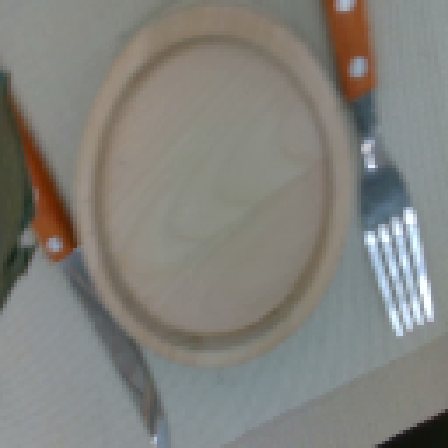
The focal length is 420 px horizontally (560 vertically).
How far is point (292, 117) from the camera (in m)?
0.194
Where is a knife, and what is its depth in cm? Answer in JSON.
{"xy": [50, 225], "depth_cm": 21.1}
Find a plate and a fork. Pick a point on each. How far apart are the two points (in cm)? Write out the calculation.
Plate: pixel (215, 173), depth ≈ 20.3 cm
Fork: pixel (390, 232), depth ≈ 21.8 cm
Gap in the image plane ≈ 9.1 cm
Depth gap = 21.8 - 20.3 = 1.5 cm
Distance = sqrt(gap in the image plane^2 + depth gap^2) = sqrt(9.1^2 + 1.5^2) = 9.2 cm
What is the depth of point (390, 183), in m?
0.212
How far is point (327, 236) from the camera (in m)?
0.205
